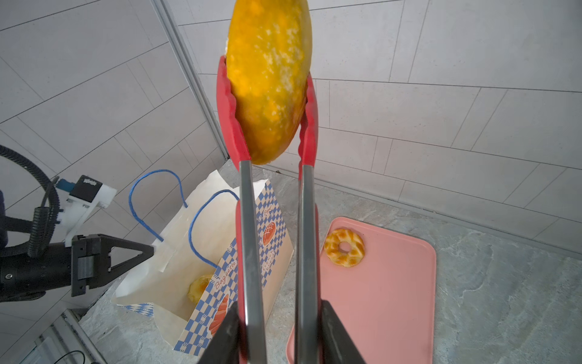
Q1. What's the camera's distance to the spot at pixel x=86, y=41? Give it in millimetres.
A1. It's roughly 511 mm from the lens.

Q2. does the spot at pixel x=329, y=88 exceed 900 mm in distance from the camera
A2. No.

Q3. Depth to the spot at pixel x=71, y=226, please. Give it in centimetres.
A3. It's 28.6 cm away.

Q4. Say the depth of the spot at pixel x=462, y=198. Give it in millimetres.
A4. The spot at pixel x=462, y=198 sits about 542 mm away.

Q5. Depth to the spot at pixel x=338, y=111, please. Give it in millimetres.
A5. Around 557 mm.

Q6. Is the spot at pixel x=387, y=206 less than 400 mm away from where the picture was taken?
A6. No.

